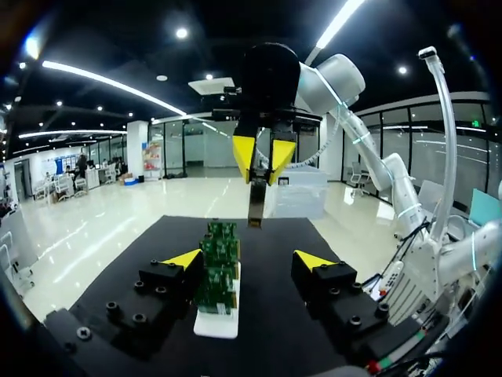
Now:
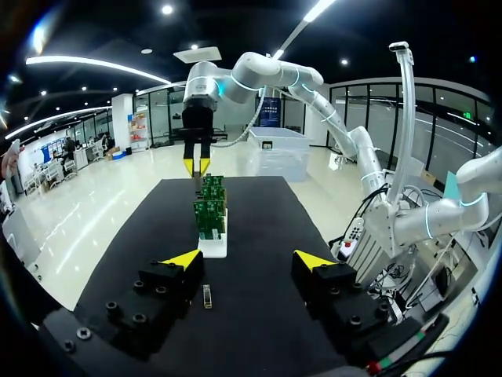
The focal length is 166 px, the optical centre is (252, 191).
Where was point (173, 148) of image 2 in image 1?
[187, 181]
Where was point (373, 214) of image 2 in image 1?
[415, 255]
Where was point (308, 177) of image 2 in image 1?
[325, 214]
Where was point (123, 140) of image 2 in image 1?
[136, 167]
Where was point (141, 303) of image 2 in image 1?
on the gripper
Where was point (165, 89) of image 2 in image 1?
[181, 120]
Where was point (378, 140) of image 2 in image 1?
hidden
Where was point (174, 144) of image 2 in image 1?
[187, 177]
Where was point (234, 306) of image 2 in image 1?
out of view
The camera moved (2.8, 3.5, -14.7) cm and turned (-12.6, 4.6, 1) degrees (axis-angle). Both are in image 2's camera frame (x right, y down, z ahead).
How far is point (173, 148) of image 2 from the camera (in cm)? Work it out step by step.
In image 1: (187, 181)
Lens distortion: too large to triangulate
Depth ≈ 500.4 cm
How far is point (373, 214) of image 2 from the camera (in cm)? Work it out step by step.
In image 1: (415, 255)
Lens distortion: too large to triangulate
Depth ≈ 53.8 cm
